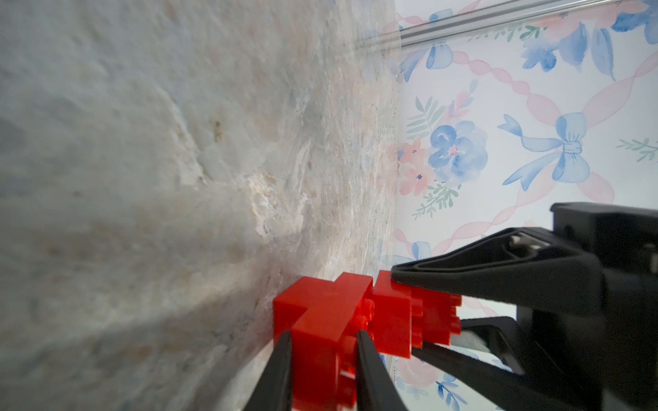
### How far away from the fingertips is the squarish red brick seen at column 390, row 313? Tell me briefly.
Estimated at 3.9 cm.

